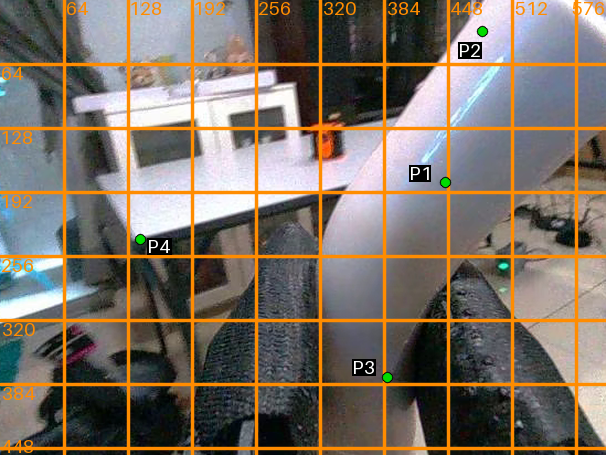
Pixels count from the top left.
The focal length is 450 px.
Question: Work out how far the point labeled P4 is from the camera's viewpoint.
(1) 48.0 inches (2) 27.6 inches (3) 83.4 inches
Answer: (2)

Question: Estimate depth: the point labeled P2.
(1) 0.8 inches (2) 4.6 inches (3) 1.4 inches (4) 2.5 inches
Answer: (4)

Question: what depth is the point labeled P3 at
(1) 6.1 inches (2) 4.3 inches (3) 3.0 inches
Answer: (3)

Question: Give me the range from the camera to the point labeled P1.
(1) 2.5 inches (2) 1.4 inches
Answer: (1)

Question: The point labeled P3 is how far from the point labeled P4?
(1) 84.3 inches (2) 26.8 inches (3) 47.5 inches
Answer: (2)

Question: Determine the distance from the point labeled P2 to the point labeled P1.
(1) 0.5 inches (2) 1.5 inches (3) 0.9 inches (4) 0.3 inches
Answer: (3)

